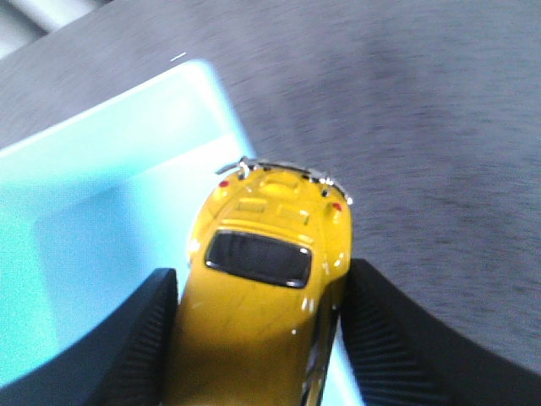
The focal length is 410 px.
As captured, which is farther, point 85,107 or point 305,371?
point 85,107

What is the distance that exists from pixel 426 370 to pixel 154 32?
1.386 feet

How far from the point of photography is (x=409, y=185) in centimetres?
32.8

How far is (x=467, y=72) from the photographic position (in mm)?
341

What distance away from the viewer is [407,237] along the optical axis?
31.7 centimetres

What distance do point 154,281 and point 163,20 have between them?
1.247 ft

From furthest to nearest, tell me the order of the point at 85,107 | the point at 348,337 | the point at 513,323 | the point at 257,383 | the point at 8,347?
the point at 85,107 > the point at 8,347 > the point at 513,323 > the point at 348,337 > the point at 257,383

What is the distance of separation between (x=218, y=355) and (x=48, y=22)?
0.469 meters

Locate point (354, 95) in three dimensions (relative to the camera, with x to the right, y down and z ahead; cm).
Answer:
(7.2, -7.7, 35.8)

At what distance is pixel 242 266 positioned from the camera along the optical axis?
97 millimetres

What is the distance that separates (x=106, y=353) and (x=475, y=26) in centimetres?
37.6

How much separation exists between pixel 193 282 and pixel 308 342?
3.0 cm

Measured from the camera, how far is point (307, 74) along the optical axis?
37.3 centimetres

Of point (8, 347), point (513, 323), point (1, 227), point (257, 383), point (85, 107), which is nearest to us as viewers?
point (257, 383)

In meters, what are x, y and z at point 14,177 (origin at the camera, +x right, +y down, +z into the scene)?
(-0.193, -0.005, 0.315)

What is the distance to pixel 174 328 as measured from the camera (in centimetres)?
10.0

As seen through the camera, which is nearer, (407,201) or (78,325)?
(407,201)

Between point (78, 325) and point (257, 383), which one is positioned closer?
point (257, 383)

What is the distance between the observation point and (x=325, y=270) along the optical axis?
103 mm

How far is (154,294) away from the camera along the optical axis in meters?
0.096

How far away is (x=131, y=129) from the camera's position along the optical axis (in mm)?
321

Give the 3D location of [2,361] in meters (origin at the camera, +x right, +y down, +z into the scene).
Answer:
(-0.193, 0.127, 0.299)

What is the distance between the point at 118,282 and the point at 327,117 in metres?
0.228
